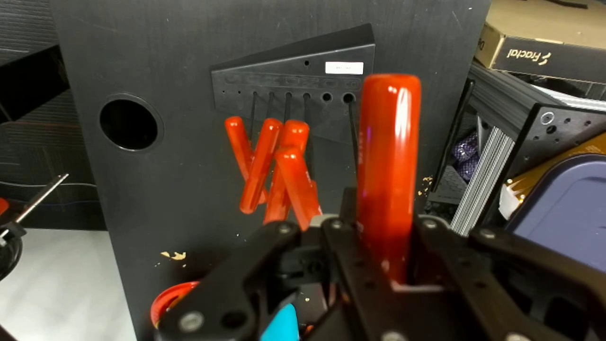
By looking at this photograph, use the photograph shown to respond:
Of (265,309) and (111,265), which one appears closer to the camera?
(265,309)

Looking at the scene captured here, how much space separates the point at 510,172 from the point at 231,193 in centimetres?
37.4

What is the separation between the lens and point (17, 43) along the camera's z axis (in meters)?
1.104

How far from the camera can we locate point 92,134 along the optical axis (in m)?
0.464

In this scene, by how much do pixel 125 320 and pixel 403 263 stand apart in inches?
46.83

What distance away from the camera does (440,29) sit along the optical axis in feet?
1.358

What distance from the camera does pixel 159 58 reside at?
414 mm

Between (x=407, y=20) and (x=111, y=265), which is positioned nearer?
(x=407, y=20)

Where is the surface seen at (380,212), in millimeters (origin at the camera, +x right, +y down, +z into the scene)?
(27, 15, 126)

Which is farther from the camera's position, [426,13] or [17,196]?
[17,196]

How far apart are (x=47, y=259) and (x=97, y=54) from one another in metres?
1.179

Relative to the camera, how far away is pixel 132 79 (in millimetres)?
427

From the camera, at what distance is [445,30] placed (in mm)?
415

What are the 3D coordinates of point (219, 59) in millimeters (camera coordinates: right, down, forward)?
(-103, -134, 418)

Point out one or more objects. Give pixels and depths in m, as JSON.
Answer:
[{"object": "orange-red key", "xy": [391, 161], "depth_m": 0.122}]

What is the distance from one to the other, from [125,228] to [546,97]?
24.31 inches

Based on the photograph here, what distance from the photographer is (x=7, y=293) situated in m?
1.112

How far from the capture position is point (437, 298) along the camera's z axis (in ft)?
0.305
